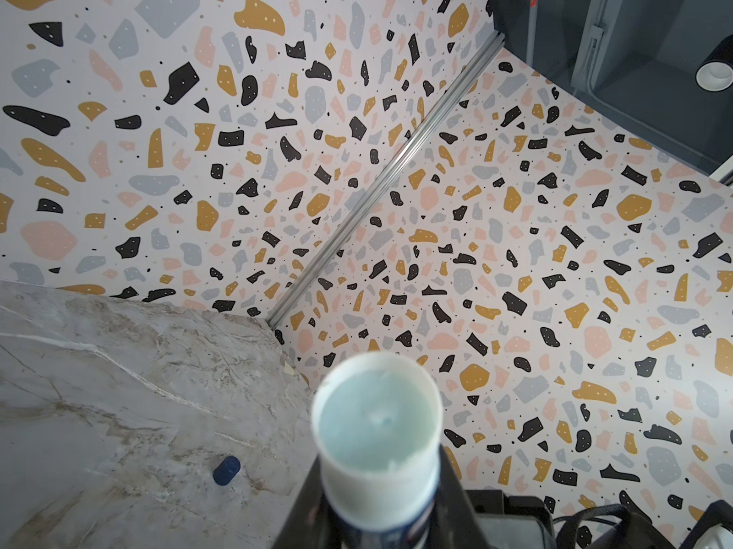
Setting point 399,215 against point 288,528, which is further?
point 399,215

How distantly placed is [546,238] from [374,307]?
44.1cm

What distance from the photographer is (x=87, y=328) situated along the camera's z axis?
0.47 m

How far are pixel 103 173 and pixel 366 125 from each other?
0.48 metres

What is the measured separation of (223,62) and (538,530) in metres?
0.60

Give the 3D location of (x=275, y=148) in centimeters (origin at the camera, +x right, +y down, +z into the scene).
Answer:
(-17.1, -22.1, 60.7)

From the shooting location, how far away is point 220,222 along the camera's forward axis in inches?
24.61

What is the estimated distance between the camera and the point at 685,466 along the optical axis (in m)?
0.50

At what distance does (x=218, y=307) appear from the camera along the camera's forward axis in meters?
0.76

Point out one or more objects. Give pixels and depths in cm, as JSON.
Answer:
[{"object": "small blue cap", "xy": [226, 470], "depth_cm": 41.6}]

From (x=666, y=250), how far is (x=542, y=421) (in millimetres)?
418

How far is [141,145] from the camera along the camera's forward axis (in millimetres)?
473

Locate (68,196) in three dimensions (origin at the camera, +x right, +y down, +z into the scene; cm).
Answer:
(-40.7, -10.0, 45.5)

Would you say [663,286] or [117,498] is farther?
[663,286]

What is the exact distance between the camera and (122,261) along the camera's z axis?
1.812 feet

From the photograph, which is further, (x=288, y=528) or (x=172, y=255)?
(x=172, y=255)

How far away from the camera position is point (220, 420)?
498 millimetres

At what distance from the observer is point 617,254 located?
0.63 meters
